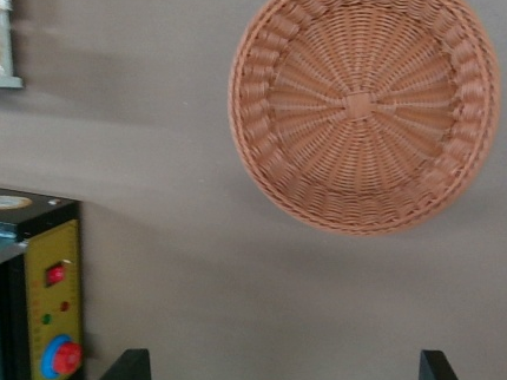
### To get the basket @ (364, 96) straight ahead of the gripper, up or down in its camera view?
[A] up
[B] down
A

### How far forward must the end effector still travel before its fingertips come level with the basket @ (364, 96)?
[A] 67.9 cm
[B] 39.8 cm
B

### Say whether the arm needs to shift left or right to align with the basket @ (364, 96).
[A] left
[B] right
B

